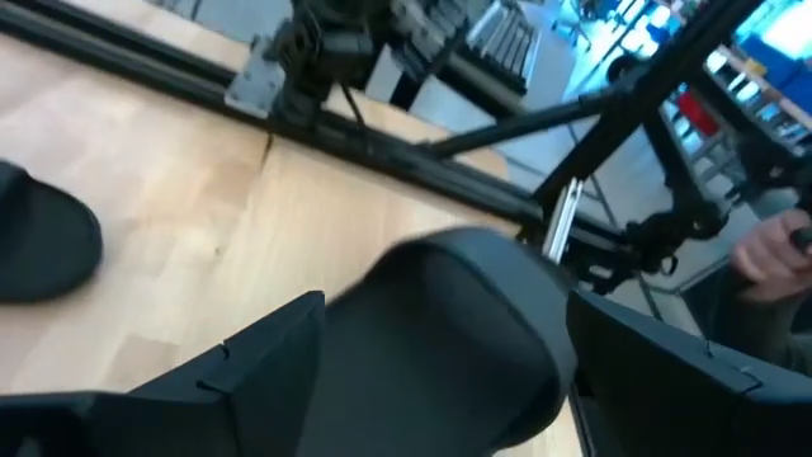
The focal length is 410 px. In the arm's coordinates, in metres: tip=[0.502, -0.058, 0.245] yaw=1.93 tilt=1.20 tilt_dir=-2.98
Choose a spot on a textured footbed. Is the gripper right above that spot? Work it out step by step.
Textured footbed: at (48, 224)
Where the gripper would land: below the image
Gap right in the image: about -0.192 m
Gap up in the image: about 0.147 m
Image right, in the arm's axes = (cos(yaw), sin(yaw)) = (cos(1.93), sin(1.93)) = (-0.352, 0.936)
Image up, in the arm's axes = (-sin(yaw), cos(yaw)) = (-0.936, -0.352)
Move = gap right * image right + gap up * image up = -0.192 * (-0.352, 0.936) + 0.147 * (-0.936, -0.352) = (-0.070, -0.231) m
Goal = tip + move = (0.502, -0.058) + (-0.070, -0.231) = (0.432, -0.289) m
Distance to move = sqrt((-0.070)^2 + (-0.231)^2) = 0.241 m
Lined up (within 0.02 m)? 0.241 >= 0.02, so no
